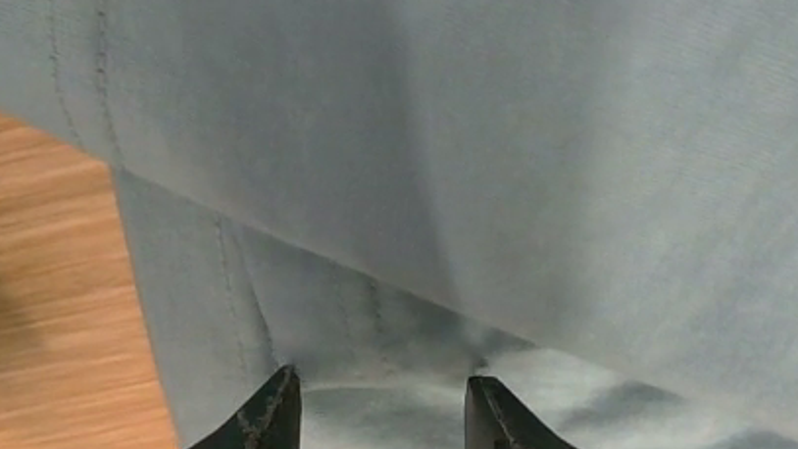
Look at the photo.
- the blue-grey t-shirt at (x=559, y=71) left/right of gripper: Right
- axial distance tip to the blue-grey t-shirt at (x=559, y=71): 8 mm
